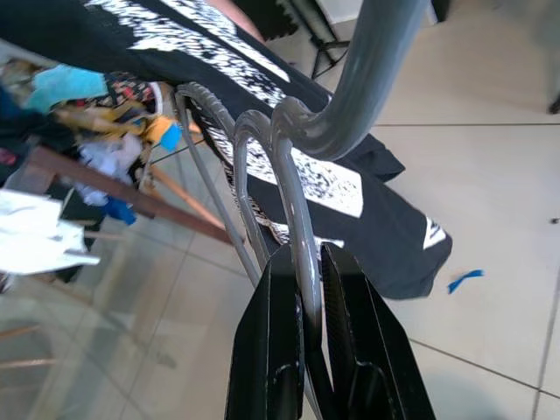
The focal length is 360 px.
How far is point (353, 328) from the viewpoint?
68mm

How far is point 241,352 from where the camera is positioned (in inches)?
2.69

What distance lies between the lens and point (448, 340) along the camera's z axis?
0.753 metres

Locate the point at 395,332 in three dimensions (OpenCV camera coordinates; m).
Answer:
(0.023, 0.026, 0.071)

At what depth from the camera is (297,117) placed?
0.071m

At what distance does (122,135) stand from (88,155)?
96 mm

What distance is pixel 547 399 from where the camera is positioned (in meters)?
0.632

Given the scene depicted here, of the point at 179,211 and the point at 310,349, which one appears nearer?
the point at 310,349

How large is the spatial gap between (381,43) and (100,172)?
0.925 m

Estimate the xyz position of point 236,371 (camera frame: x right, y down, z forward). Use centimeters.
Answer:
(-0.8, 3.1, 6.5)

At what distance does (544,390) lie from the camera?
63.4cm

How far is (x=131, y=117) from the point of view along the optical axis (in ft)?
3.058

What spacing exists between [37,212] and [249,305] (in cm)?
80.1

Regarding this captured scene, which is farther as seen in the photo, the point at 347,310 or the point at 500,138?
the point at 500,138

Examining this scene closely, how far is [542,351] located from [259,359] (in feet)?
2.643

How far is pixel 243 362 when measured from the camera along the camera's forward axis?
0.215ft

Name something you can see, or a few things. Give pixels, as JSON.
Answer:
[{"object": "grey wire hanger", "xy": [367, 80]}]

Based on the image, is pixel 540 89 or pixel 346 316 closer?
pixel 346 316
